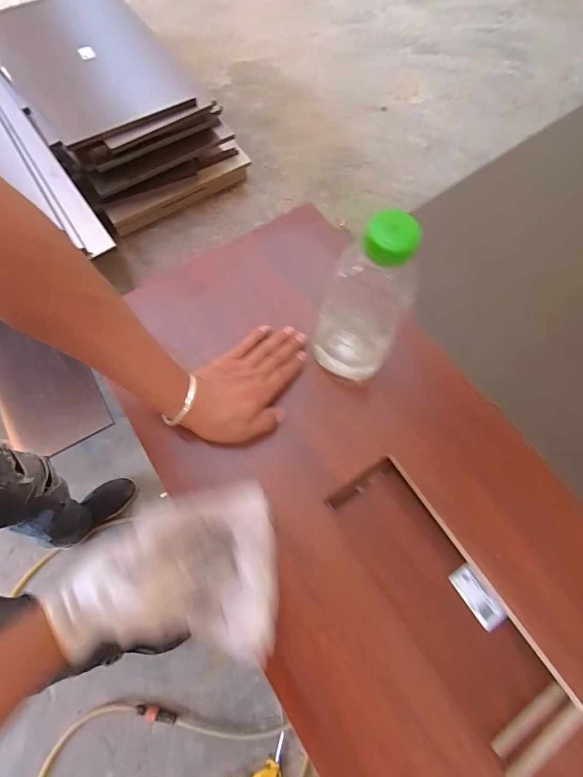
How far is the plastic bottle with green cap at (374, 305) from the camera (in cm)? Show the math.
Endpoints: (407, 212), (333, 374)
Real size ≈ 17.7 cm
Apparent size = √((407 − 333)² + (374 − 212)²) = 178 px
Focal length ≈ 360 px
Depth = focal length × real size ÷ apparent size = 360 × 17.7 ÷ 178 = 35.8 cm
